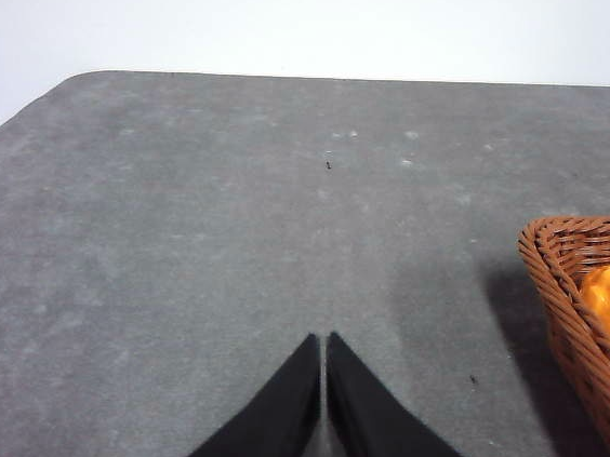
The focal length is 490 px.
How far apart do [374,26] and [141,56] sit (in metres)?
0.333

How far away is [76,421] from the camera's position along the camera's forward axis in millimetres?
242

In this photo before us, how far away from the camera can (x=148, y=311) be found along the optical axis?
1.006 ft

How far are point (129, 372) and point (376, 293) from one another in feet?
0.509

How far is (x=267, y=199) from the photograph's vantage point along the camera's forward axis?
42.3 centimetres

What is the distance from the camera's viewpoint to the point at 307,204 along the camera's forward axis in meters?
0.417

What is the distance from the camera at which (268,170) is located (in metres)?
0.469

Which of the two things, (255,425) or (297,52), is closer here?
(255,425)

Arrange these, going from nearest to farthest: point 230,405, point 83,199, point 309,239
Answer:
point 230,405
point 309,239
point 83,199

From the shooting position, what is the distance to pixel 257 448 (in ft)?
0.250

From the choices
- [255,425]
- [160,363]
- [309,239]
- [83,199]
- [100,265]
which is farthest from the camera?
[83,199]

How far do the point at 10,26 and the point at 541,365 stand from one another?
769 millimetres

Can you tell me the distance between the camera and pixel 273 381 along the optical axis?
9.9cm

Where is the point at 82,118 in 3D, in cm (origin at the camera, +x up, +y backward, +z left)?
(12.4, -56.8, 24.9)

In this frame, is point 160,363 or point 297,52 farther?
point 297,52

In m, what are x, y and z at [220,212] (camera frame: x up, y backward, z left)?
(0.013, -0.404, 0.069)

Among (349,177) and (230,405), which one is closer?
(230,405)

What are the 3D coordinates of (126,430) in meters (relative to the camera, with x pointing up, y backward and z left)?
(-0.096, -0.238, 0.084)

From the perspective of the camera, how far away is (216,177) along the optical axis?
17.84 inches

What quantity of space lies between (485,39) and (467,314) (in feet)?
1.727

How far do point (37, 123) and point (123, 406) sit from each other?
41.5cm

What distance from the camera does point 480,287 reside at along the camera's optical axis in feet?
1.079

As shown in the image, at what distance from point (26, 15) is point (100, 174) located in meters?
0.386
